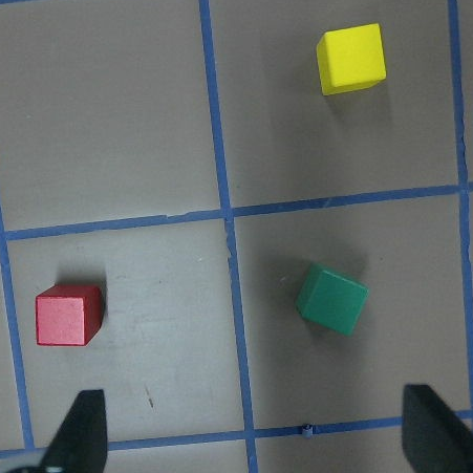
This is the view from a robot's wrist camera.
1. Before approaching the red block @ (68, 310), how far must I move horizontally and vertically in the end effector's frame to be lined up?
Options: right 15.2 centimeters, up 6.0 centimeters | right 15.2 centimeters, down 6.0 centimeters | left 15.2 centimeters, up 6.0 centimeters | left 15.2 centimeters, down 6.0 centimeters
left 15.2 centimeters, down 6.0 centimeters
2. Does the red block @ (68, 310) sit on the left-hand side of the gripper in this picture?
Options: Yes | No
Yes
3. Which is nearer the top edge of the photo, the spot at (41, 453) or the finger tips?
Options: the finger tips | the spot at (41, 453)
the finger tips
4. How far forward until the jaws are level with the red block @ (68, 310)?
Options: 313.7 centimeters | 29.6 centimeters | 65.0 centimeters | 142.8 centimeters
29.6 centimeters
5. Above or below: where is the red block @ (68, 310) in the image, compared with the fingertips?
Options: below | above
above
